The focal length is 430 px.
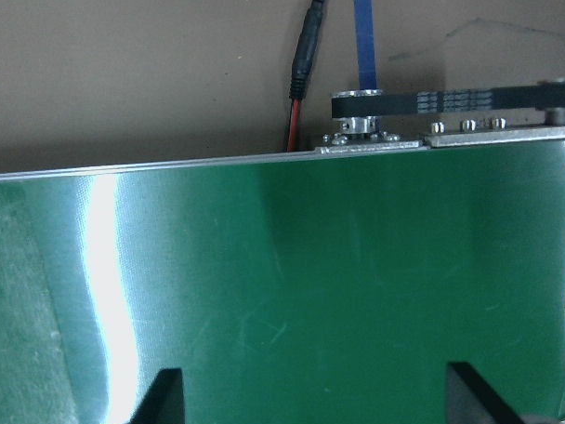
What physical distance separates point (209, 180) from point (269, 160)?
3.0cm

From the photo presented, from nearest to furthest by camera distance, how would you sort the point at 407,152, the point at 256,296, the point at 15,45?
the point at 407,152, the point at 256,296, the point at 15,45

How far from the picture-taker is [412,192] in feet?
0.661

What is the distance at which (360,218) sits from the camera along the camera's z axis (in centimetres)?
20.4

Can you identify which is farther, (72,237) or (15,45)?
(15,45)

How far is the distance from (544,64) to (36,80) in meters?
0.300

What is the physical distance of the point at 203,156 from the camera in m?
0.262

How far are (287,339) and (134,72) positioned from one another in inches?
6.87

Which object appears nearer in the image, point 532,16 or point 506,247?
point 506,247

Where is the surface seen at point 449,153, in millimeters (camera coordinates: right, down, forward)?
(76, -27, 196)

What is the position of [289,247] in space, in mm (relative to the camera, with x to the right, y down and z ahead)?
(3, 17, 208)

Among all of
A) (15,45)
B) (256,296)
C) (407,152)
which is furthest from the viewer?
(15,45)

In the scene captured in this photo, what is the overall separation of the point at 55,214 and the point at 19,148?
8.5 centimetres

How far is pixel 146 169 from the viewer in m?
0.198

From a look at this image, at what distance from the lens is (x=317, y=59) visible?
0.824ft

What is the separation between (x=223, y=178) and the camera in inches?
7.88

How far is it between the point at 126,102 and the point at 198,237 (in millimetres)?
105

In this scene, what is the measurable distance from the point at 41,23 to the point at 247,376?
0.228 m

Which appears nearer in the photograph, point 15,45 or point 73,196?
point 73,196

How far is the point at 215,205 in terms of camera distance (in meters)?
0.203

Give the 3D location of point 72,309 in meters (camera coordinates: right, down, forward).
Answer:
(-0.105, 0.048, 0.214)

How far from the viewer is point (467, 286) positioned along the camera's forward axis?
0.697 ft

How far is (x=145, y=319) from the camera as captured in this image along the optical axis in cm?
21.5
